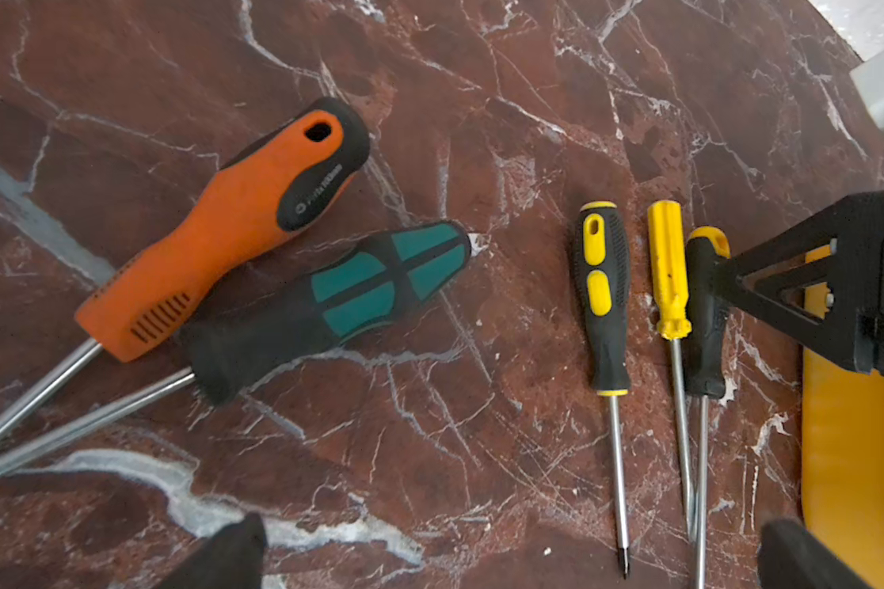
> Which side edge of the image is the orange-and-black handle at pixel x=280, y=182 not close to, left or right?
right
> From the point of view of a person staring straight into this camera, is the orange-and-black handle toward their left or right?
right
